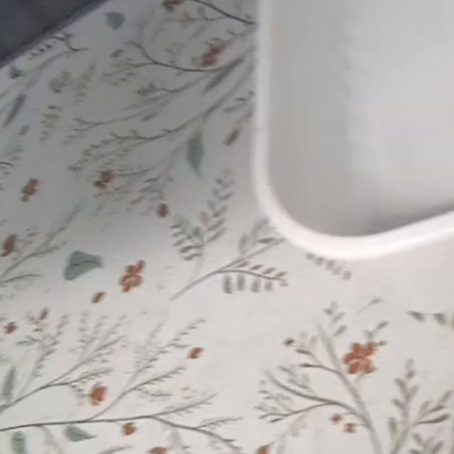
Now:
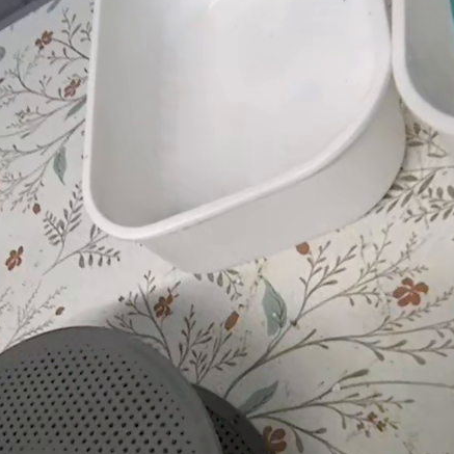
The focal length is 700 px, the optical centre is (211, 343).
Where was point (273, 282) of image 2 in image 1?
out of view
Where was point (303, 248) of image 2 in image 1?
out of view
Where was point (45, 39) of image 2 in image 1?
out of view
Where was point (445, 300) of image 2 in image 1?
out of view
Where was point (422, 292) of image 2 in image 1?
out of view
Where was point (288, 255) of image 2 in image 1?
out of view
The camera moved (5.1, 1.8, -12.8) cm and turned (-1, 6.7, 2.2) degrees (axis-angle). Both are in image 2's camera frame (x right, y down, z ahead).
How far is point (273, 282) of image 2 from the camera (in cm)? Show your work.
Match in image 1: out of view, so can't triangulate
Depth by eye ≈ 35.8 cm
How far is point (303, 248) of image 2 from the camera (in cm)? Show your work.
Match in image 1: out of view, so can't triangulate
Depth by eye ≈ 35.5 cm
